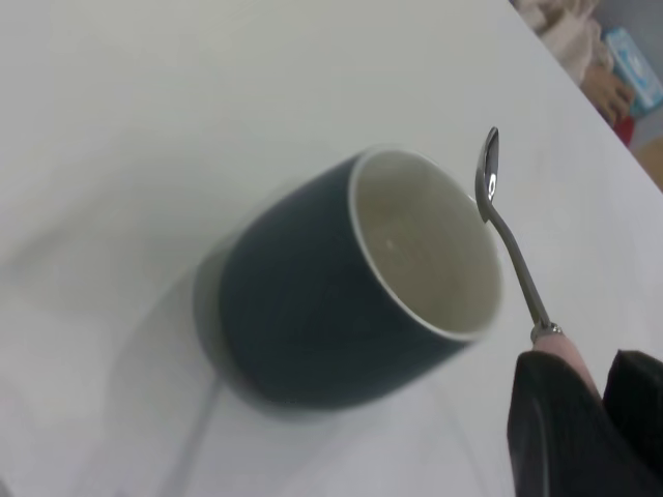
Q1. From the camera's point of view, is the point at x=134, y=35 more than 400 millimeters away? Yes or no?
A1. No

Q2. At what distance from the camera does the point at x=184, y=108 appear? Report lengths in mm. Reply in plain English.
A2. Roughly 304 millimeters.

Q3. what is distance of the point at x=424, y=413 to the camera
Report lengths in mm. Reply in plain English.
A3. It's about 319 millimeters away.

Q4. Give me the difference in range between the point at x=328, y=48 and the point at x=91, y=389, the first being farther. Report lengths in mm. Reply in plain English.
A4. by 190 millimeters

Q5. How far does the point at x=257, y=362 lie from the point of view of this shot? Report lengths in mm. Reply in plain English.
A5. I'd estimate 245 millimeters.

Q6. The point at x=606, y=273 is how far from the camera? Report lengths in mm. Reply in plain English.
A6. Close to 537 millimeters.

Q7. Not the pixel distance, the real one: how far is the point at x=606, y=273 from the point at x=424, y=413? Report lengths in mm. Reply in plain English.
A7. approx 291 millimeters

